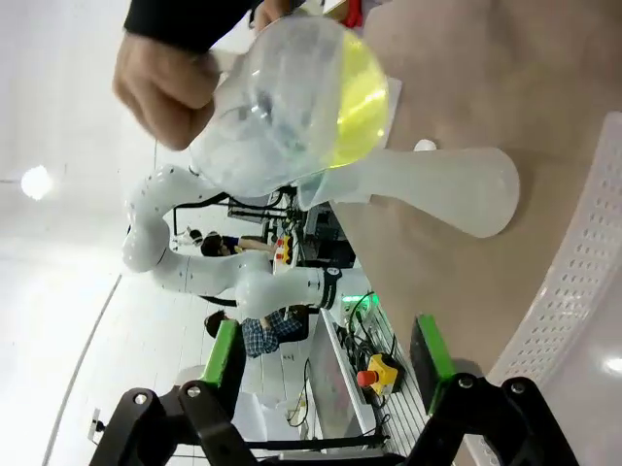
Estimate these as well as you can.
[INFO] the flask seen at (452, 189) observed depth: 32.6 cm.
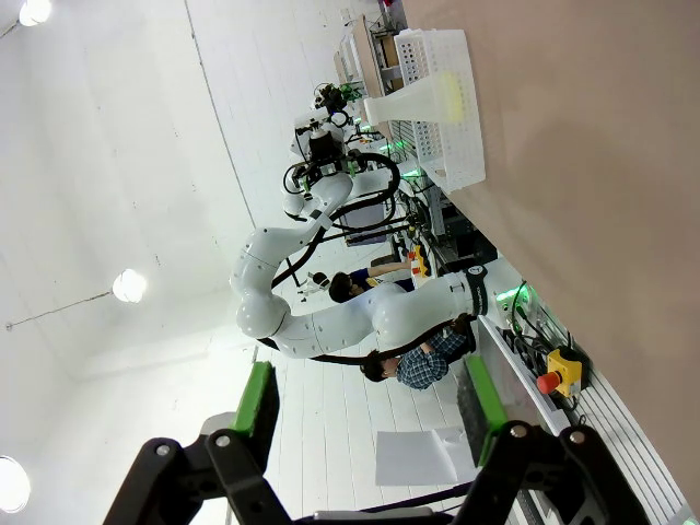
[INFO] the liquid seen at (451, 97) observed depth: 58.6 cm.
